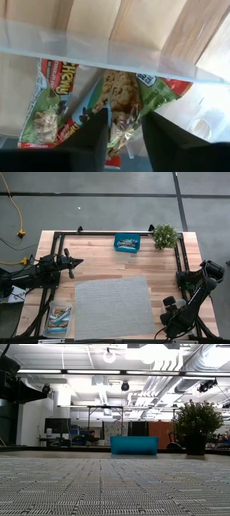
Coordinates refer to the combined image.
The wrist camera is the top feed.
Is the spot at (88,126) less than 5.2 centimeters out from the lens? Nope.
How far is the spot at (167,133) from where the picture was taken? 6.8 centimeters.
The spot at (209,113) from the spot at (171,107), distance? 5.8 centimeters.
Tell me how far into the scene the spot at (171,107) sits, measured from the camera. 18.9 centimeters.
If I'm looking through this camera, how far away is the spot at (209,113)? 20.6 centimeters.
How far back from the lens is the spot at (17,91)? 14.3 centimeters.
